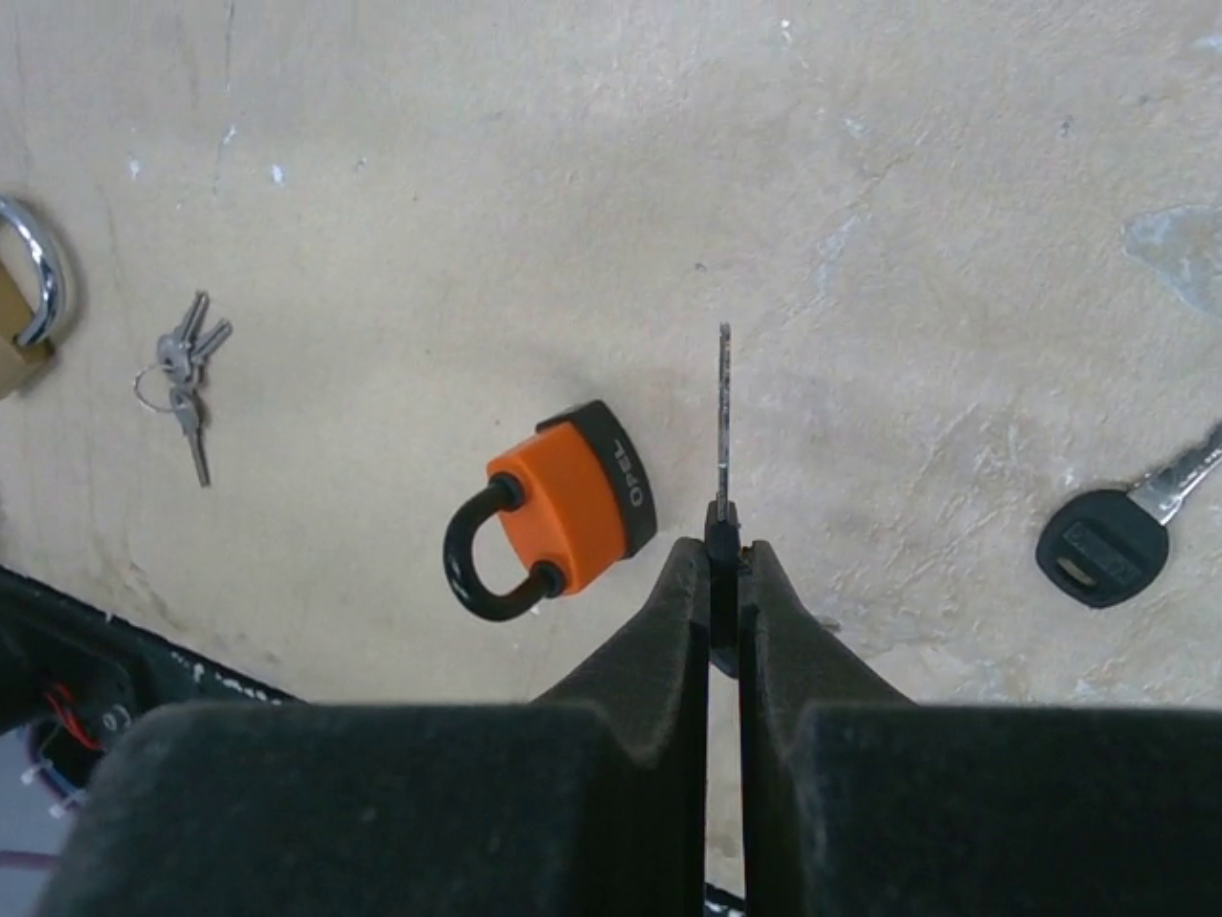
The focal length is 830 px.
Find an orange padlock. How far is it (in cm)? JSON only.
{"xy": [569, 491], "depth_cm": 22.1}
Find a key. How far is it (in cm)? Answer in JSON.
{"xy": [1104, 539], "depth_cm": 19.6}
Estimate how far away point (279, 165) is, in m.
0.264
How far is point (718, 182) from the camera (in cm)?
20.8
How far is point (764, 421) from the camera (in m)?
0.227
